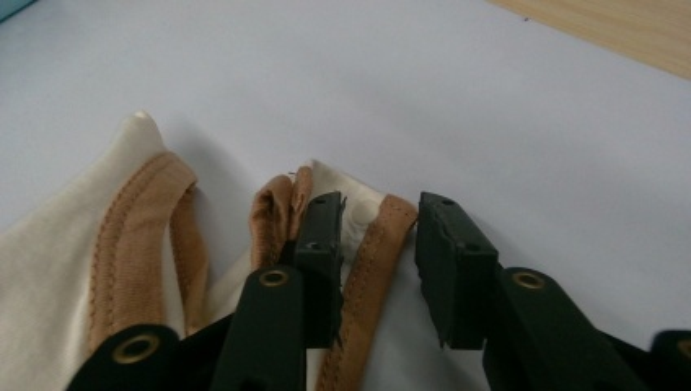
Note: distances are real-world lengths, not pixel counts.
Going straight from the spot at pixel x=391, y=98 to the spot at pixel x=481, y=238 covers 82 mm.
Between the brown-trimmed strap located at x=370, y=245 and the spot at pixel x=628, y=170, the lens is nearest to the brown-trimmed strap located at x=370, y=245.
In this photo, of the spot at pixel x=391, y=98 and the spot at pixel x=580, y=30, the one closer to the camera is the spot at pixel x=391, y=98.
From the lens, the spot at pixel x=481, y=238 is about 71 mm away.
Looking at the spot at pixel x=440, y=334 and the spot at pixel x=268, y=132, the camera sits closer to the spot at pixel x=440, y=334.
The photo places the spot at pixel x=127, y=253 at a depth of 87 mm.
